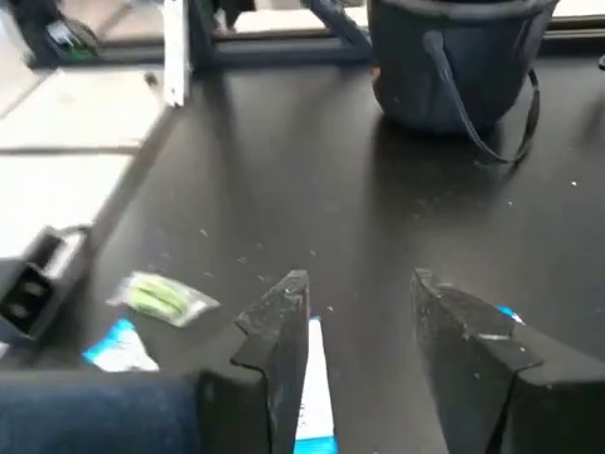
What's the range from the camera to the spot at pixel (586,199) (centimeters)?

Maybe 33.4 centimeters.

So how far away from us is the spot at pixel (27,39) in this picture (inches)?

Estimated at 23.4 inches.

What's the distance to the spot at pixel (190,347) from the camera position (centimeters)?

I'd say 28.3 centimeters.

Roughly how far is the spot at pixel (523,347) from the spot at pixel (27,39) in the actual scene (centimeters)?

It's about 73.9 centimeters.

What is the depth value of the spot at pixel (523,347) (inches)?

The depth is 2.6 inches.

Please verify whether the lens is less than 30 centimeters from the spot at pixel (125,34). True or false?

False

